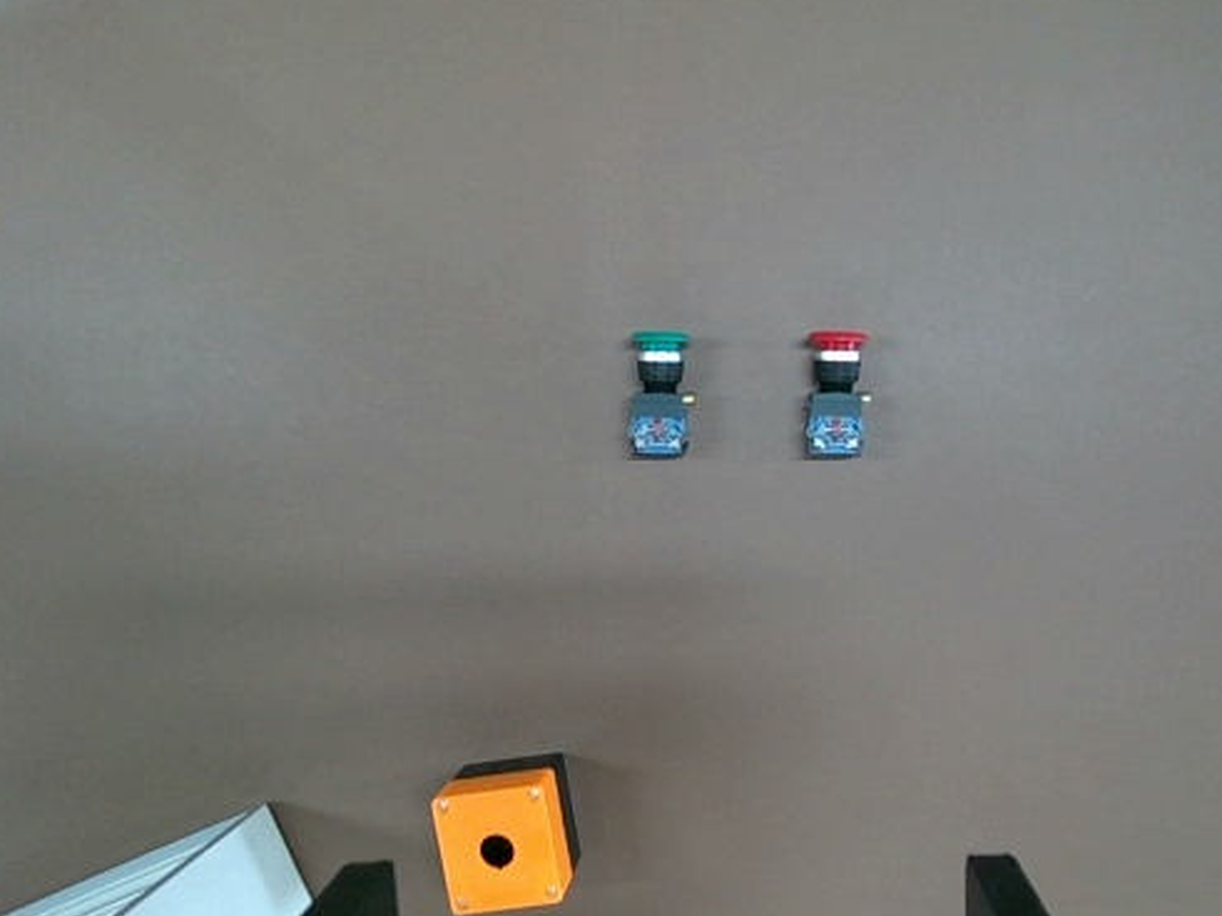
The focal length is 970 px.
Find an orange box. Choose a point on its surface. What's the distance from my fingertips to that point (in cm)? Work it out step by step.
Where the fingertips would meet: at (684, 874), depth ≈ 16.4 cm
Orange box: at (501, 820), depth ≈ 60.2 cm
Forward = object depth - fingertip depth = 60.2 - 16.4 = 43.8 cm
Right of the fingertips ≈ -14.4 cm
Down from the fingertips ≈ 12.6 cm
Straight-line distance = sqrt(forward^2 + right^2 + down^2) = sqrt(43.8^2 + (-14.4)^2 + 12.6^2) = 47.8 cm
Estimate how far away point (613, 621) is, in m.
0.648
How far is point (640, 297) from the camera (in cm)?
62.5
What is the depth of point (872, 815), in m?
0.659
